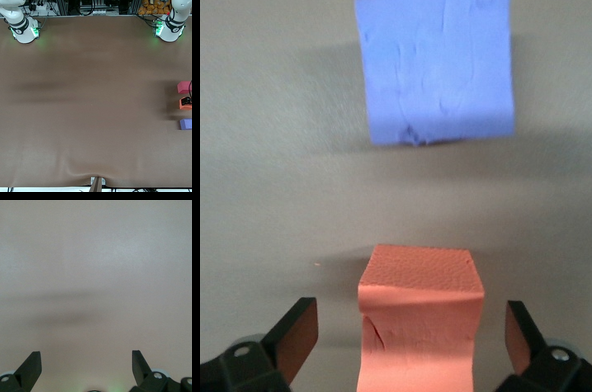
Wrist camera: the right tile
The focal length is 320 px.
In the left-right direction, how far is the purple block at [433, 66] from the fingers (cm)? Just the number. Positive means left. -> -1.1
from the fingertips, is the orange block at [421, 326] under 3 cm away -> Yes.
